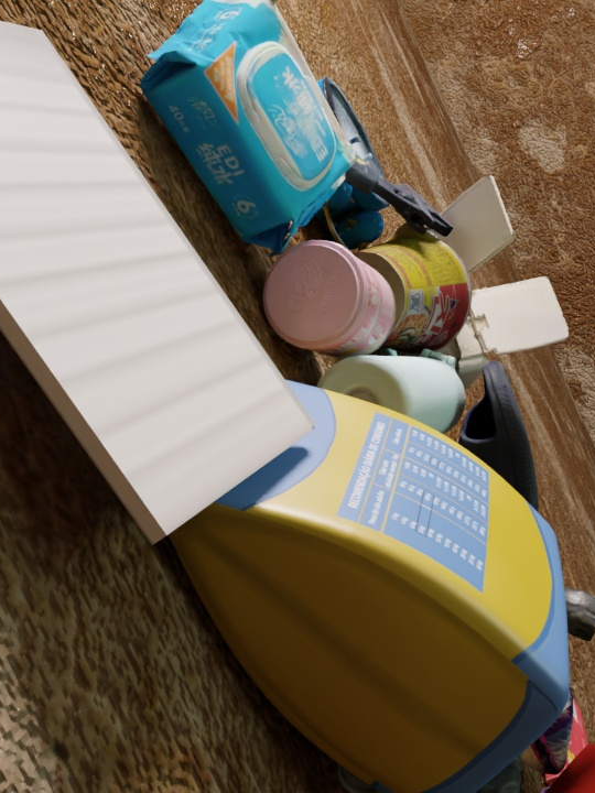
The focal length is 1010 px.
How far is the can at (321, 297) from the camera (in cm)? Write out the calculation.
Opposite edges: (262, 297), (395, 298)
Actual size across the view: about 8.5 cm
Size in pixels = sqrt((395 - 262)^2 + (298 - 297)^2) = 133 px
Depth = focal length * actual size / size in pixels = 1010 * 8.5 / 133 = 64.5 cm
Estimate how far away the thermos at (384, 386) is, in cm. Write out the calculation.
Opposite edges: (332, 364), (462, 412)
Actual size across the view: about 9.8 cm
Size in pixels = sqrt((462 - 332)^2 + (412 - 364)^2) = 139 px
Depth = focal length * actual size / size in pixels = 1010 * 9.8 / 139 = 71.2 cm
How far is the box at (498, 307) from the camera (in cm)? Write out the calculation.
Opposite edges: (479, 178), (557, 342)
Actual size across the view: about 15.8 cm
Size in pixels = sqrt((557 - 479)^2 + (342 - 178)^2) = 182 px
Depth = focal length * actual size / size in pixels = 1010 * 15.8 / 182 = 87.7 cm
